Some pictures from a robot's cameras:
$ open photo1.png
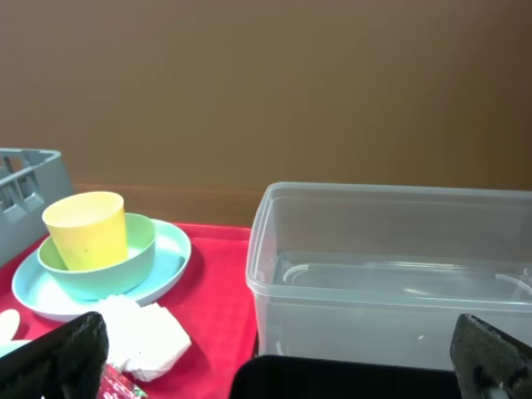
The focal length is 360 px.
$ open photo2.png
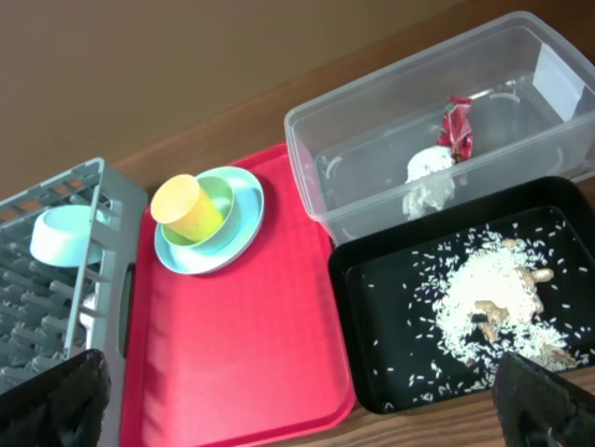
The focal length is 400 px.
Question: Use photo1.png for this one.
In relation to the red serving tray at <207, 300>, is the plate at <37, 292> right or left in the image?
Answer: Left.

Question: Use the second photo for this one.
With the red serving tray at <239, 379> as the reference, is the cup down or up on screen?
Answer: Up.

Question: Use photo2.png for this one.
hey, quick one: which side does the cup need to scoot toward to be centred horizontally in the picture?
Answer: Right.

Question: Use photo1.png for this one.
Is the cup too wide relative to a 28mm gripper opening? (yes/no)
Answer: Yes.

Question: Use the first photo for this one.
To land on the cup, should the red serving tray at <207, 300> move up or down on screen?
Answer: Up.

